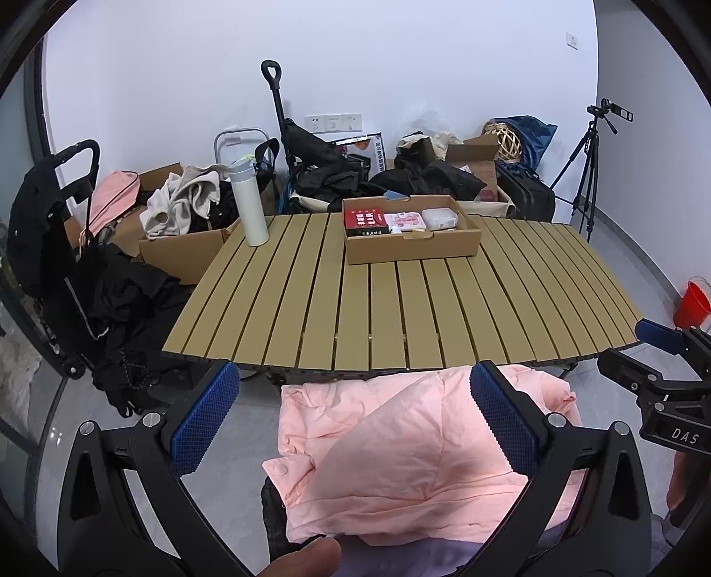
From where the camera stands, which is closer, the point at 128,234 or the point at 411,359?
the point at 411,359

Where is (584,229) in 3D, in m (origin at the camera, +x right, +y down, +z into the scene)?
(1.381, -0.321, 1.175)

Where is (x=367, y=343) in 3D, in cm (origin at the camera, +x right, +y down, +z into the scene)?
(2.3, 9.8, 43.4)

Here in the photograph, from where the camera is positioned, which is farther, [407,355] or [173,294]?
[173,294]

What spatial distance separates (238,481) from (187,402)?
2.787ft

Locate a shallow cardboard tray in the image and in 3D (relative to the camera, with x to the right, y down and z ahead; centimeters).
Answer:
[410, 242], at (12.1, -8.6, 56.2)

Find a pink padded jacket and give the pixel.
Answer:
(400, 457)

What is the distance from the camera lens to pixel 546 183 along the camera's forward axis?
114.9 centimetres

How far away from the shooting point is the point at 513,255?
601 millimetres

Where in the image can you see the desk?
(400,306)

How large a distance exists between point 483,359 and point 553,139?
132.8 cm

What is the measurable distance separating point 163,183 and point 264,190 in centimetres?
73.8

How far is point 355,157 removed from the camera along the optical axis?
42.05 inches

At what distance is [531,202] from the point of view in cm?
71.7

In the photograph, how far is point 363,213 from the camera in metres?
0.700

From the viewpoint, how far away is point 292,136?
0.888 m

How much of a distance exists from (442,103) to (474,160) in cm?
38.4

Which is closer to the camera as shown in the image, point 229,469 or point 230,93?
point 229,469

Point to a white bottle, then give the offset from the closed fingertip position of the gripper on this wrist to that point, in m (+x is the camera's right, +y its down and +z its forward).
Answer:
(248, 204), offset (-0.248, -0.221, 0.470)

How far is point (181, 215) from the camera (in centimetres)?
76.9

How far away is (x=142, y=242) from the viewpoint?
0.740 metres
